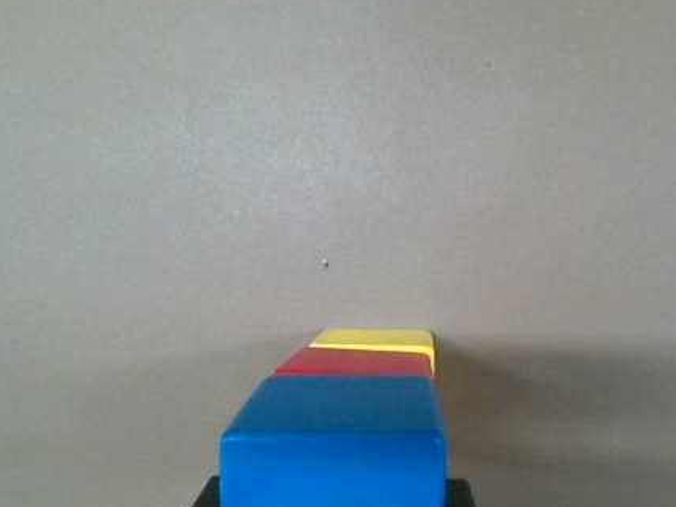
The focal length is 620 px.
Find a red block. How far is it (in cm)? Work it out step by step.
Location: (310, 359)
Edges: (286, 360), (429, 363)
Apparent span = sqrt((429 - 286)^2 + (363 - 360)^2) = 143 px
Actual span ≈ 4.8 cm
Depth = focal length * actual span / apparent span = 620 * 4.8 / 143 = 20.8 cm
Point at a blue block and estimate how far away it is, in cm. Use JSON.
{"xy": [332, 458], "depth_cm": 13.0}
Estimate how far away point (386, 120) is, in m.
0.277
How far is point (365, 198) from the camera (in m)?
0.280
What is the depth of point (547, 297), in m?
0.279
